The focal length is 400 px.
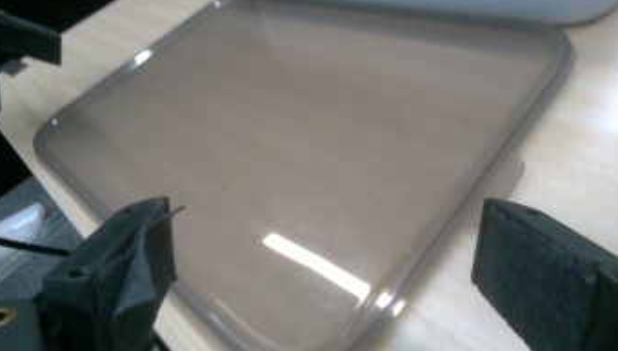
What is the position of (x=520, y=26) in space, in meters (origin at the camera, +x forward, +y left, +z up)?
(0.246, -0.126, 0.089)

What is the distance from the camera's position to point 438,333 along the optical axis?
14.3cm

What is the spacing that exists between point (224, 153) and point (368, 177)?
3.57 inches

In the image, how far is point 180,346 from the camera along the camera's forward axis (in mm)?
163

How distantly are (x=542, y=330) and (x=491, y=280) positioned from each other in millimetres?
16

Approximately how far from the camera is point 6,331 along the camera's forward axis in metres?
0.053

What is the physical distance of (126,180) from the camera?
0.802ft

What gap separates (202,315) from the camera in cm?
17.0

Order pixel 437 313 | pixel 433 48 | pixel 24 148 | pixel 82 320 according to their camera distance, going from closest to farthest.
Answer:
pixel 82 320 < pixel 437 313 < pixel 433 48 < pixel 24 148

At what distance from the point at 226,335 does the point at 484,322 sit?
0.328 feet

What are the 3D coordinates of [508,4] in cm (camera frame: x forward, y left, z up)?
(24.4, -11.7, 10.1)

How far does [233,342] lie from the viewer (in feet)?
0.521

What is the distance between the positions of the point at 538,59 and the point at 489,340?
6.33 inches

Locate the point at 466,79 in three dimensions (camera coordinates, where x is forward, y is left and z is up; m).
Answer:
(0.228, -0.088, 0.054)

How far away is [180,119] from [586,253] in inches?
9.92

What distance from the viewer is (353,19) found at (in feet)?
0.992

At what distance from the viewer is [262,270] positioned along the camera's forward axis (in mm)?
178

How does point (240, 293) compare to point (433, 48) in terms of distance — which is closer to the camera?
point (240, 293)

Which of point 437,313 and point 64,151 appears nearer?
point 437,313

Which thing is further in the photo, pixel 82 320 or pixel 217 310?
pixel 217 310

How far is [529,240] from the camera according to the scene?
0.263 ft

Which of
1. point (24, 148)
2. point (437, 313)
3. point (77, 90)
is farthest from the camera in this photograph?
point (77, 90)

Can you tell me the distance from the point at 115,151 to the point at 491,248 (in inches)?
9.94
